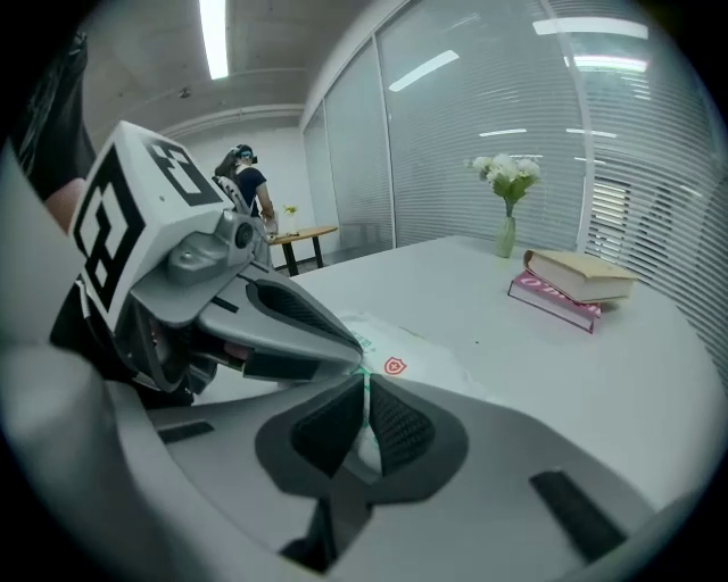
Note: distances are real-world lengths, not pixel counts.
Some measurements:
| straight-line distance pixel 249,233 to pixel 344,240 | 2.117 m |
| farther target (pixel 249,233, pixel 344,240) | pixel 344,240 |
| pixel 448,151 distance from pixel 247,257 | 1.019 m |
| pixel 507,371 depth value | 0.141 m |
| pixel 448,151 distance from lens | 0.682 m |
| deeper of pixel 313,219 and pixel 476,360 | pixel 313,219 |
